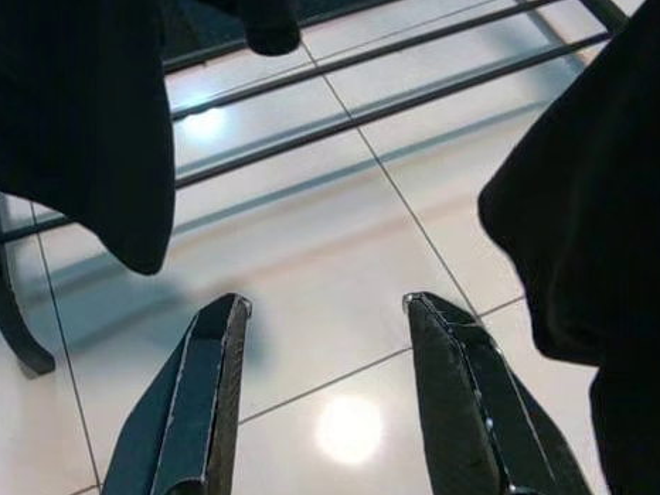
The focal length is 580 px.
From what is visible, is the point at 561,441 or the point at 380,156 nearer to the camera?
the point at 561,441

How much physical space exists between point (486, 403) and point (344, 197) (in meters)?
0.845

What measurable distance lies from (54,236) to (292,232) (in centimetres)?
38.0

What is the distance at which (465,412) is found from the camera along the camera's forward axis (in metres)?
0.081

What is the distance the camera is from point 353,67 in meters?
1.034

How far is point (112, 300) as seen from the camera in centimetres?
84.8

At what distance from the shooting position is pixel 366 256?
877 millimetres

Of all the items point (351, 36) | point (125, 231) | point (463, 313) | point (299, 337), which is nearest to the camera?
point (463, 313)

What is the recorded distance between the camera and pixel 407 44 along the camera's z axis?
40.98 inches

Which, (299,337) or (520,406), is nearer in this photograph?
(520,406)

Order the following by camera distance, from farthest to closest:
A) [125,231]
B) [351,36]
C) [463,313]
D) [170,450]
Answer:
1. [351,36]
2. [125,231]
3. [463,313]
4. [170,450]

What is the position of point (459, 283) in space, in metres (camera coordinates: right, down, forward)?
(0.190, 0.053, 0.860)

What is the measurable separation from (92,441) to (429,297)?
778 millimetres

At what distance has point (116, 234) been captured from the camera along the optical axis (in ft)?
1.833

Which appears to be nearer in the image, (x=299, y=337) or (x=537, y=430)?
(x=537, y=430)

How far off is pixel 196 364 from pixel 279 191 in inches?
33.54

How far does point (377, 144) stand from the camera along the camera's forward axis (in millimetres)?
959

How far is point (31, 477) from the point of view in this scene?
73.9cm

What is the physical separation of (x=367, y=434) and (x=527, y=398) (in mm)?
734

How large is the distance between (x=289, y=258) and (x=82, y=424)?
1.230 feet

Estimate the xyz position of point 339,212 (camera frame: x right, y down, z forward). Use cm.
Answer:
(1.3, -5.5, 90.7)

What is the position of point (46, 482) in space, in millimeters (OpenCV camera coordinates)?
(-375, 312, 737)

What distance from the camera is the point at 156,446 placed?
71 mm
